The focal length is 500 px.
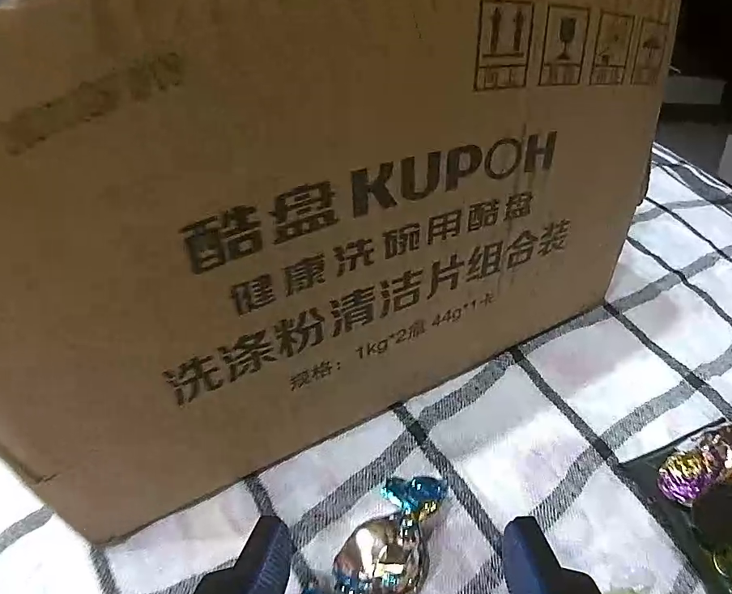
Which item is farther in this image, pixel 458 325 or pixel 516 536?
pixel 458 325

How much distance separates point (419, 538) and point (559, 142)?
12.1 centimetres

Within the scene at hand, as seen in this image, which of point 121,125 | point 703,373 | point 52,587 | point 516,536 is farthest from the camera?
point 703,373

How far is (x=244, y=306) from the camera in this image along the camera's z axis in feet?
0.372

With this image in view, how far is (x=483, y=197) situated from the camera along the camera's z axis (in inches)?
5.19

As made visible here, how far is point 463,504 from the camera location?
143mm

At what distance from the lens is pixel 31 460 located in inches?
3.93

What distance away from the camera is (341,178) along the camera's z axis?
0.350 feet

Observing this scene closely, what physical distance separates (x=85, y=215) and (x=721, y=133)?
3.536 m

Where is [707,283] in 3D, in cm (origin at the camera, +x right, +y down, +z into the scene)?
(18.3, -1.7, 22.6)

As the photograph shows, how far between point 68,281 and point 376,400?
0.355 ft

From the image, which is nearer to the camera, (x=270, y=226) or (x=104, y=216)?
(x=104, y=216)

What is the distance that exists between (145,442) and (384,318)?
0.074 meters

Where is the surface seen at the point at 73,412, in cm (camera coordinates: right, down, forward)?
(-7.0, 2.4, 10.1)

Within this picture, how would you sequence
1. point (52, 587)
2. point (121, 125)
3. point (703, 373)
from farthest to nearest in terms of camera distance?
point (703, 373) → point (52, 587) → point (121, 125)

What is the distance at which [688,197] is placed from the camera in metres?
0.305

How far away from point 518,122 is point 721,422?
140 mm

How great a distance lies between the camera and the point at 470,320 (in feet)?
0.534

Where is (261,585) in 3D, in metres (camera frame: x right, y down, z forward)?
(-0.022, 0.058, 0.087)

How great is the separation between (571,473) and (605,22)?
5.60 inches

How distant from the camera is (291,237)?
10.9cm

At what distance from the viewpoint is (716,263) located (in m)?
0.241

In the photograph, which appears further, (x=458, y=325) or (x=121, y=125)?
(x=458, y=325)
